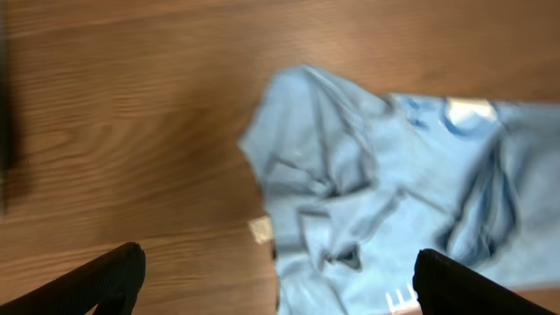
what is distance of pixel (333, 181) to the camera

27.9cm

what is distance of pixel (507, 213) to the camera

29.3cm

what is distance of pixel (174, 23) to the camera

26.1cm

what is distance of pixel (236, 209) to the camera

29.9cm

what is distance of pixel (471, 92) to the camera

28.9cm

